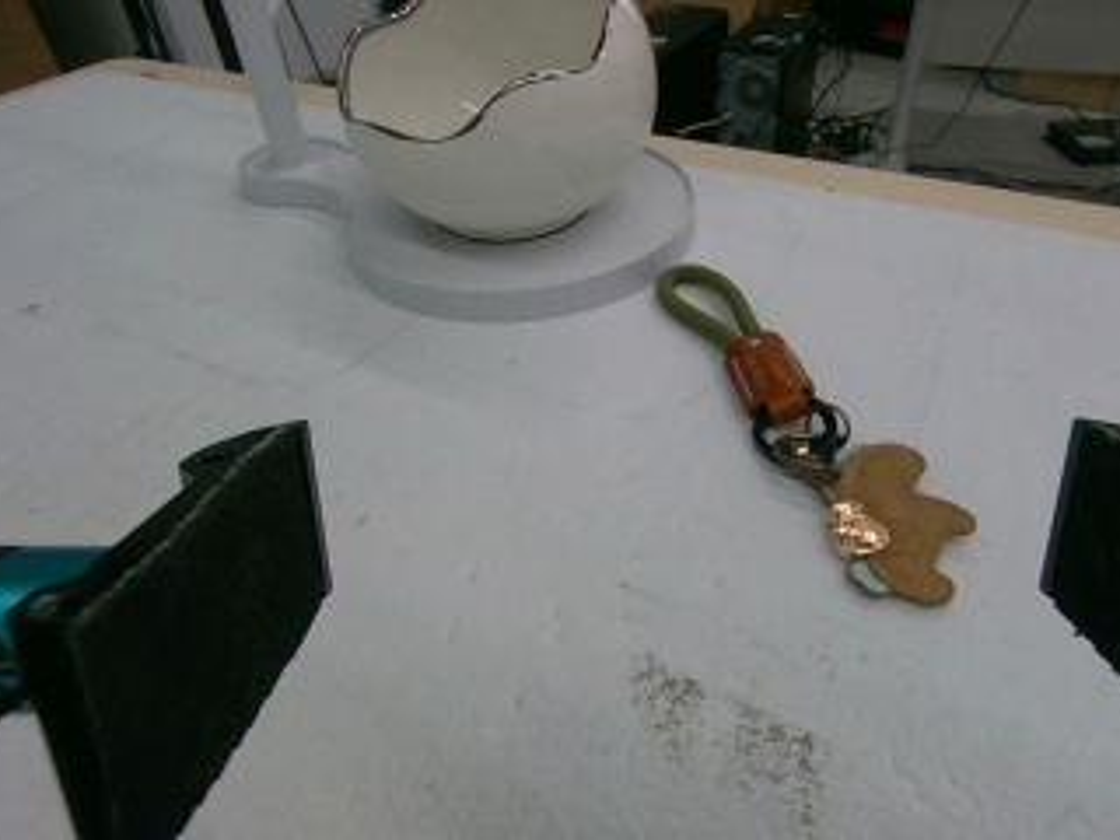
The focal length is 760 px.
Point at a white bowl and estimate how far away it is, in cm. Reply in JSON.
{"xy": [554, 138], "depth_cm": 28.3}
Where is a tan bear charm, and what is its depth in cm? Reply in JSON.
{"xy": [925, 519], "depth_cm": 22.2}
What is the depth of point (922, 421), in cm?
25.9
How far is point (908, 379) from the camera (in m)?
0.276
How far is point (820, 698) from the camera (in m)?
0.187
